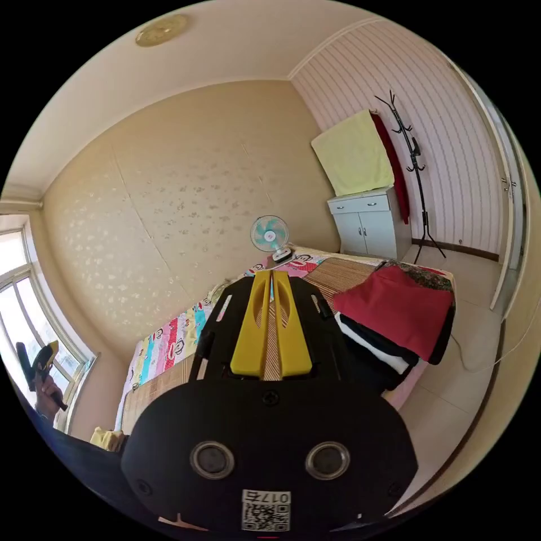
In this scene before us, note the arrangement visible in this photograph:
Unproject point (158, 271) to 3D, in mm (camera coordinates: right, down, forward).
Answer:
(-1020, -35, 1213)

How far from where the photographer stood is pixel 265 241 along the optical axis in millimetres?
1282

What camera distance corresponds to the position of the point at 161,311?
4.226ft

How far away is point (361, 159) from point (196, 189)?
1566mm

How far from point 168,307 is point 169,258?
47.9cm

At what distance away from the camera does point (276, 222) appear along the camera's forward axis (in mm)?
1222

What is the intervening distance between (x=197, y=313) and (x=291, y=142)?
2.023m

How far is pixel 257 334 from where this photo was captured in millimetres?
72

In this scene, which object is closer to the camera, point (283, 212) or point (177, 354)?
point (177, 354)

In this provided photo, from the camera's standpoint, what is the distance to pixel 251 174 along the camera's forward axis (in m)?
1.341

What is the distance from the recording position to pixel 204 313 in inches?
47.35

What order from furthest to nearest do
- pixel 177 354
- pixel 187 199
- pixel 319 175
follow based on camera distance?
pixel 319 175, pixel 187 199, pixel 177 354

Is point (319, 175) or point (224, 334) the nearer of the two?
point (224, 334)

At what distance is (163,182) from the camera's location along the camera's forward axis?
41.29 inches

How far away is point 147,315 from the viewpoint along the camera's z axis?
1238 millimetres

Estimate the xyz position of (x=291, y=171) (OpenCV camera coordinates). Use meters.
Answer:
(0.228, -1.132, 1.490)

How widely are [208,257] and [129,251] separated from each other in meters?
0.761

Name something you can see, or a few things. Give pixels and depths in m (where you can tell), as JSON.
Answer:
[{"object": "bed", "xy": [169, 377], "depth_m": 0.687}, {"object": "red long sleeve", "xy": [395, 313]}]
